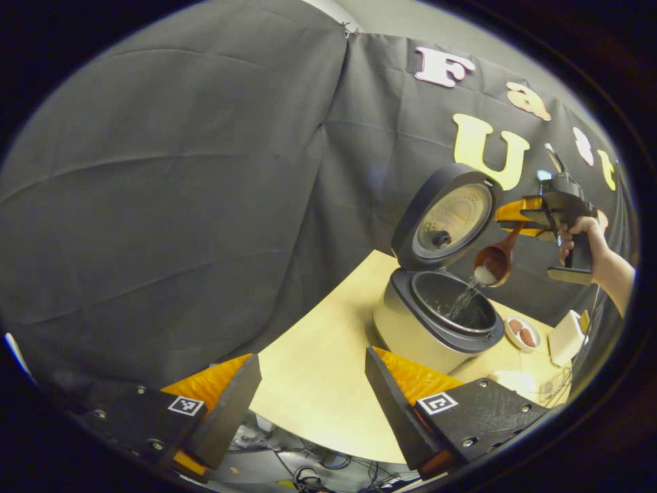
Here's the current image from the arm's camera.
How far into the scene is the surface at x=145, y=287, counting from the camera? (in cm) Round it. Answer: 47 cm.
Would the rice cooker @ x=421, y=329 be more than 20 cm from the camera in this shot? True or false? Answer: True.
Find the real distance, not the image one, between the rice cooker @ x=421, y=329 and the table @ x=317, y=370. (in cm) Round it. Answer: 21 cm.
i need the depth for the surface at x=309, y=261
(in cm) Round it. Answer: 111 cm.
